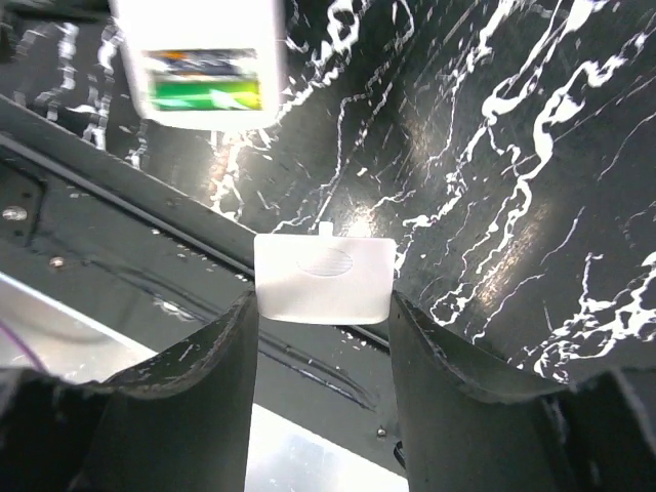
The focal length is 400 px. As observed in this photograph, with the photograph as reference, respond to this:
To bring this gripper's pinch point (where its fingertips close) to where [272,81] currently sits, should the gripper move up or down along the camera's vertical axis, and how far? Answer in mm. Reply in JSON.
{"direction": "up", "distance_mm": 78}

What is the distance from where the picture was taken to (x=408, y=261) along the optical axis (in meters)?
0.340

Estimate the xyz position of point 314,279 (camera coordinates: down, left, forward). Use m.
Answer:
(0.010, 0.006, 0.142)

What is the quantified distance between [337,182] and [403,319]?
225 millimetres

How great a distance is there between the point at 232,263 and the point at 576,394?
1.130ft

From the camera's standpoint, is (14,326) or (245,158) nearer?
(245,158)

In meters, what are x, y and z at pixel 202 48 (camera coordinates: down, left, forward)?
(-0.069, 0.044, 0.136)

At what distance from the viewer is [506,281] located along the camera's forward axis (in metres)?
0.335

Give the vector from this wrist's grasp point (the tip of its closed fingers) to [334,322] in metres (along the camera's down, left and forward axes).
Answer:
(0.007, -0.003, 0.001)

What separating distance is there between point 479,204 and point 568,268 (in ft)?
0.301

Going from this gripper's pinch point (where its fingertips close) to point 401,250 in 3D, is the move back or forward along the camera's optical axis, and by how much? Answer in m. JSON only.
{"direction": "forward", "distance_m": 0.189}

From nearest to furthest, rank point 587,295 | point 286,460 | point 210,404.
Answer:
point 210,404 < point 587,295 < point 286,460

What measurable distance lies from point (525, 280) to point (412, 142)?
148mm

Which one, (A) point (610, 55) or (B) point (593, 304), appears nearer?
(A) point (610, 55)

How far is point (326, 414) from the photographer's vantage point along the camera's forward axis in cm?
39.7

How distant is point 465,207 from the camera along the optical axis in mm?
320

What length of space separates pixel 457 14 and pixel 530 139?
0.341 feet

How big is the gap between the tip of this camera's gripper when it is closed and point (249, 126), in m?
0.072

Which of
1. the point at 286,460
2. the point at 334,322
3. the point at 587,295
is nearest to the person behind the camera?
the point at 334,322

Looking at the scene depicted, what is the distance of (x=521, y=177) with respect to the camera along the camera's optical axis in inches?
12.10

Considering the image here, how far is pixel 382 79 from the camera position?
0.975 feet

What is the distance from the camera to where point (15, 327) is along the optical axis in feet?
1.355

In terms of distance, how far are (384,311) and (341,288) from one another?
0.062 feet

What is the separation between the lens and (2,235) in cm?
37.0

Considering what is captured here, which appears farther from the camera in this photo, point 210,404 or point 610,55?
point 610,55

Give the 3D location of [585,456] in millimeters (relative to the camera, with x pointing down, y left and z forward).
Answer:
(21, -25, 40)

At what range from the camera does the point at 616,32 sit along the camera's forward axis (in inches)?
10.62
